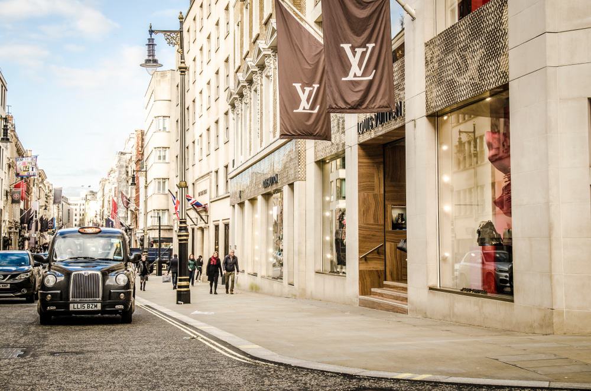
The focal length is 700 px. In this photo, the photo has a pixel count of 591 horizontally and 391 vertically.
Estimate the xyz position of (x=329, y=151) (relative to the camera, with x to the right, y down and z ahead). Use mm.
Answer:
(1066, -1382, 21953)

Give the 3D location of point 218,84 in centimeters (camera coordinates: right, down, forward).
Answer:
(-494, -710, 4484)

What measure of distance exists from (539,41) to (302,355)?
641 cm

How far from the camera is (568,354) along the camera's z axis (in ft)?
29.9

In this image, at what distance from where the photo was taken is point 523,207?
1183cm

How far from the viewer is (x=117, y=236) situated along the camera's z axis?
1683 centimetres

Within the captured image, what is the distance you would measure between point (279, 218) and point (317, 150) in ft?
18.7

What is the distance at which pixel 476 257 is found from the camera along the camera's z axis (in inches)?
551

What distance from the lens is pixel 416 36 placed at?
16.0m

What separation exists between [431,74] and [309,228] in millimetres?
9727

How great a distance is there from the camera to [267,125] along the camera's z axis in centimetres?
2995

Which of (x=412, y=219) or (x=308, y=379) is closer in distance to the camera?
(x=308, y=379)

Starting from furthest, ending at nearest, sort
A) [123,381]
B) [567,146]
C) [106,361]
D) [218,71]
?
[218,71] → [567,146] → [106,361] → [123,381]

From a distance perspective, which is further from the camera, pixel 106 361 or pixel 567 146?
pixel 567 146

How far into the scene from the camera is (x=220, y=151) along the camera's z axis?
43.2 meters

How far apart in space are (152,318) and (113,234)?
7.40 ft

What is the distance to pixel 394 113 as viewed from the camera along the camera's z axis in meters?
17.1

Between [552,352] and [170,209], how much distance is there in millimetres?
70285

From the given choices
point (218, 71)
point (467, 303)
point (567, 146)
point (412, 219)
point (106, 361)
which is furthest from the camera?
point (218, 71)

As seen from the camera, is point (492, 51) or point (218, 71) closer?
point (492, 51)

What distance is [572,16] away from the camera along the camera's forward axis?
11352 millimetres

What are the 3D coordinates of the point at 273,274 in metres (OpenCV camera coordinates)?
(-0.90, 3.29, 29.20)

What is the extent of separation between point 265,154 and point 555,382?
22921 mm
